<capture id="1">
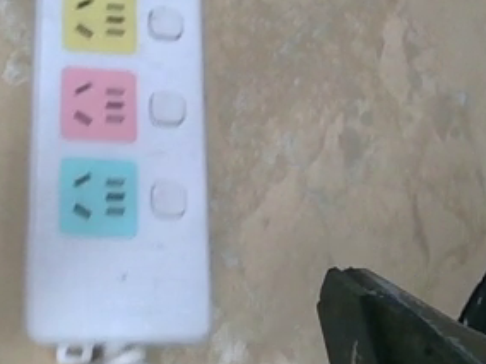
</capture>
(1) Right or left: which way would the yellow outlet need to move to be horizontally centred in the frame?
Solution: right
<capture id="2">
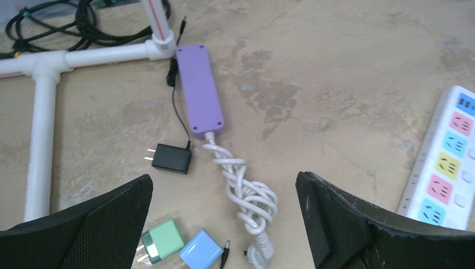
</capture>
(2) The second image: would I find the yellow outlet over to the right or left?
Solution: right
